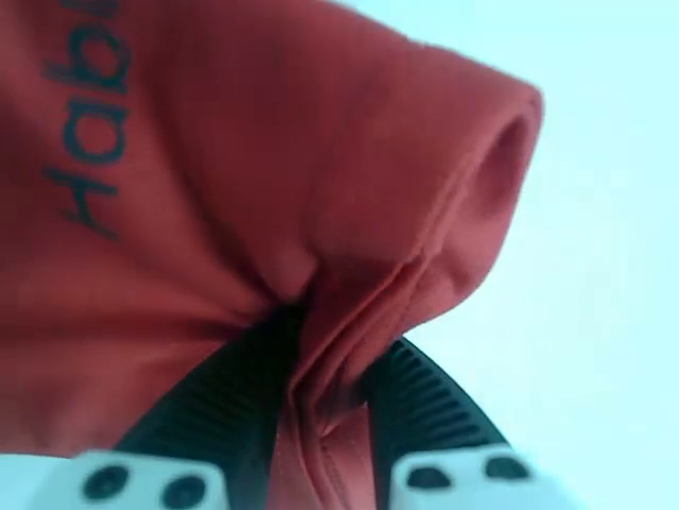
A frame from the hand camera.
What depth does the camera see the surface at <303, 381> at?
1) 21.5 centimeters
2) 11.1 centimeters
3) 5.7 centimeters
2) 11.1 centimeters
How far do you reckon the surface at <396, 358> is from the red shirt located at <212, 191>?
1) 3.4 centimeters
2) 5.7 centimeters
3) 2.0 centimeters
2) 5.7 centimeters
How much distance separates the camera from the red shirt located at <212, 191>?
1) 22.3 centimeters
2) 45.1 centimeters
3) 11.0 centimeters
3) 11.0 centimeters
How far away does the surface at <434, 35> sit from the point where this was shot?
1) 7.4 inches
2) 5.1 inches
2) 5.1 inches
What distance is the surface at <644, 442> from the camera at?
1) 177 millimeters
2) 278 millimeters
1) 177 millimeters
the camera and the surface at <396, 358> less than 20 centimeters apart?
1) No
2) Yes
2) Yes
